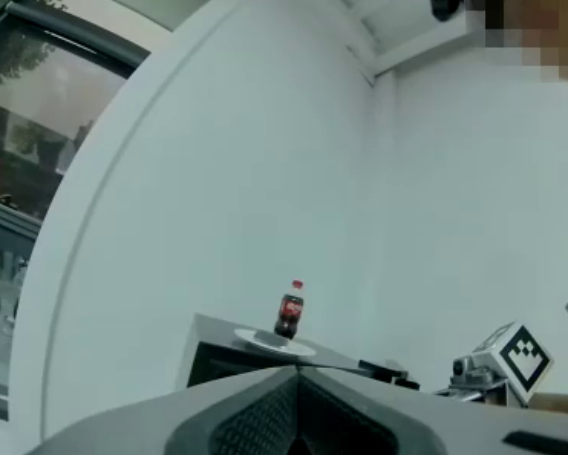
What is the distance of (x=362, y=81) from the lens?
132.7cm

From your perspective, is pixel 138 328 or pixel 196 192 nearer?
pixel 138 328

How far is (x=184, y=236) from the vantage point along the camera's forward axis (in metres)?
0.611

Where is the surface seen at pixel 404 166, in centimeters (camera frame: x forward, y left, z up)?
(101.7, -56.7, 30.2)

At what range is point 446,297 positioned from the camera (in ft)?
2.154

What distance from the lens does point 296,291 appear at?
0.610 m

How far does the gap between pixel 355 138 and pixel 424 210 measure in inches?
21.02

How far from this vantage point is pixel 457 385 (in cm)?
18.4

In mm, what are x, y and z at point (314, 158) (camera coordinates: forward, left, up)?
(953, -126, 289)

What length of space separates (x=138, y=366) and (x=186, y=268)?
28.9 centimetres

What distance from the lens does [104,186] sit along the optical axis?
1.660 feet

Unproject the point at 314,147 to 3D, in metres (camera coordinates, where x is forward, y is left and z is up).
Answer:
(0.962, -0.127, 0.339)

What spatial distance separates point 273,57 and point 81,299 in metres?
1.100

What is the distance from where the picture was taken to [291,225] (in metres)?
0.829

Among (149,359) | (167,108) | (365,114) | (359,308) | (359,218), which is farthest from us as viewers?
(365,114)

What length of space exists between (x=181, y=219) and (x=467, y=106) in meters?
1.326

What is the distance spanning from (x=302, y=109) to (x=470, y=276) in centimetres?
91.4

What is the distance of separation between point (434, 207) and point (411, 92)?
0.829m

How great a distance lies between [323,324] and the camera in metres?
0.845

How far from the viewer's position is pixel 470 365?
0.183 m

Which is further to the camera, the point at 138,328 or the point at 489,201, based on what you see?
the point at 489,201

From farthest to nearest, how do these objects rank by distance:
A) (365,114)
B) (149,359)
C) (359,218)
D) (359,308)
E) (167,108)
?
(365,114), (359,218), (359,308), (167,108), (149,359)

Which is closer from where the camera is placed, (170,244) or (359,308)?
(170,244)
